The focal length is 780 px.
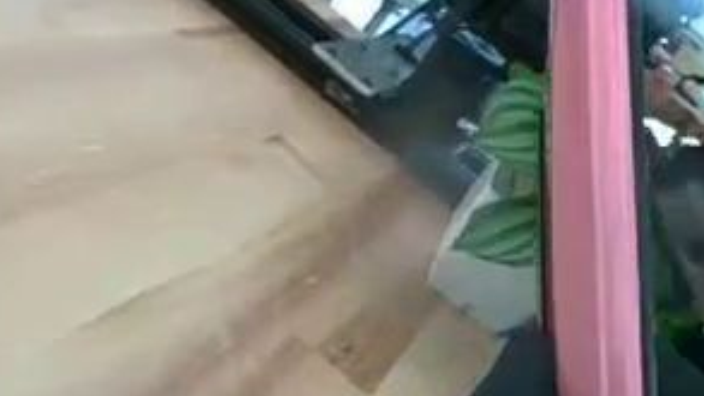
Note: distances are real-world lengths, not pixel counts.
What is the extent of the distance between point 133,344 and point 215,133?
0.548 feet

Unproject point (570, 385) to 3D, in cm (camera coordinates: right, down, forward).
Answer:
(2.3, 2.0, 7.9)

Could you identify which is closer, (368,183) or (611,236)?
(611,236)

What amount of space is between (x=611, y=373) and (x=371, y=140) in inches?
17.83

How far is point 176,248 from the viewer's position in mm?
333

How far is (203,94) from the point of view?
17.64 inches

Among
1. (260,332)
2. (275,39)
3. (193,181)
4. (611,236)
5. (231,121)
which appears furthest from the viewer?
(275,39)

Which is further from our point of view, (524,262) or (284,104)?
(284,104)

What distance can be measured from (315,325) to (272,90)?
20.5cm

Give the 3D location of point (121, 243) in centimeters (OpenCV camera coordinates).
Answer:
(-8.5, 1.8, 31.9)

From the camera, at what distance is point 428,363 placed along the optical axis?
0.358m

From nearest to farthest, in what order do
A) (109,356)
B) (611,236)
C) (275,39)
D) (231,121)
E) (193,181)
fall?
(611,236), (109,356), (193,181), (231,121), (275,39)

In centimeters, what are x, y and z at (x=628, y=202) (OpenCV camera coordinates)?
(3.1, 0.0, 8.3)

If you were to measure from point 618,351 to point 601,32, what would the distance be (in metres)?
0.037

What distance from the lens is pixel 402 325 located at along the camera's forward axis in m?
0.372

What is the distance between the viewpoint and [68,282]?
0.946 feet

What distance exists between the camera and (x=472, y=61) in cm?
49.6

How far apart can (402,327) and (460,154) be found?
180mm

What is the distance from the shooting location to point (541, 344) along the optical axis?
0.309ft

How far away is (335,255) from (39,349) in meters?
0.159

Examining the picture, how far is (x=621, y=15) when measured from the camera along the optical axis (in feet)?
0.295

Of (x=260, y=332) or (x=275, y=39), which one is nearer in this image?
(x=260, y=332)

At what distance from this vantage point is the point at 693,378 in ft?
0.268
